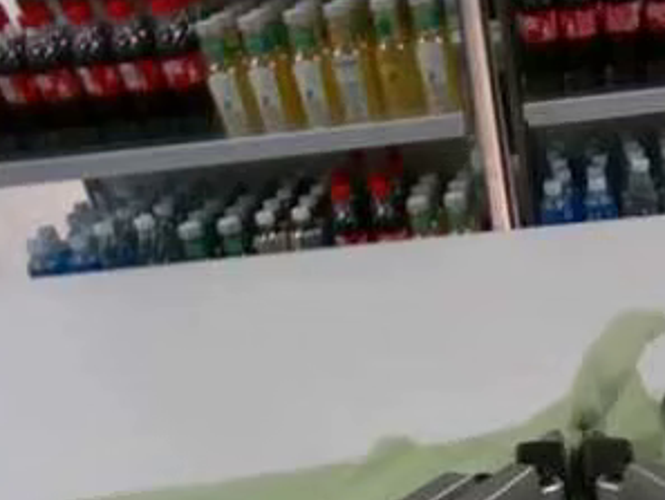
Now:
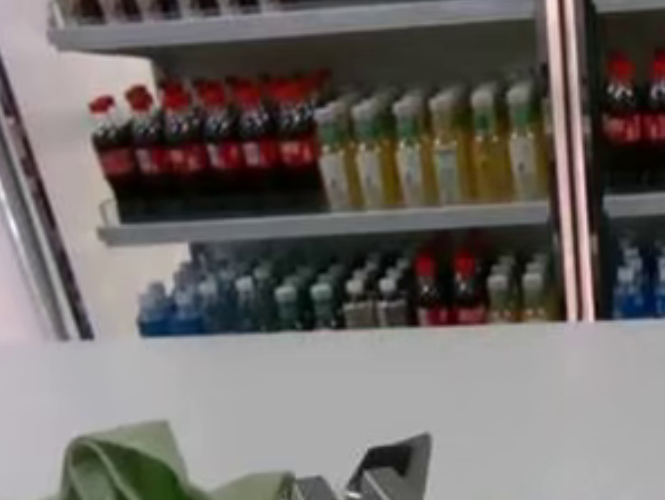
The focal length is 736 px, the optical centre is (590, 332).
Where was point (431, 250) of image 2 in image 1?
[346, 174]
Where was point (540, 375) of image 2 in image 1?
[414, 298]
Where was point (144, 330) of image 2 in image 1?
[34, 275]
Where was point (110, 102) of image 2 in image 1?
out of view
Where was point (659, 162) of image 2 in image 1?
[580, 63]
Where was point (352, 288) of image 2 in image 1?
[262, 219]
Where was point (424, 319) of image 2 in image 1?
[340, 243]
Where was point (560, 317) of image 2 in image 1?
[485, 230]
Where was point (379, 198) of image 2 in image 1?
[279, 119]
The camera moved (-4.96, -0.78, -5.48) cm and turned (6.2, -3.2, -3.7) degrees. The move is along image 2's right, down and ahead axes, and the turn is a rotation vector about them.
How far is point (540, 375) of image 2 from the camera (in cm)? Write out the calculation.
Same point in image 1: (414, 298)
Lens distortion: small
Without the rotation = (414, 298) rotated by (-6.2, 3.2, 3.7) degrees = (457, 368)
Disparity in x = 457 − 540 = -83 px
Pixels from centre = 457 − 590 = -133 px
Depth = (focal length × move right − pixels from centre × move ahead) ÷ disparity = (736 × (-4.96) − (-133) × (-5.48)) ÷ (-83) = (-3650.56 − 728.84) ÷ (-83) = -4379.4 ÷ (-83) = 52.8 cm
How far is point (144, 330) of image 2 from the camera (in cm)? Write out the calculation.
Same point in image 1: (34, 275)
Lens distortion: too large to triangulate
Estimated depth ≈ 148.0 cm
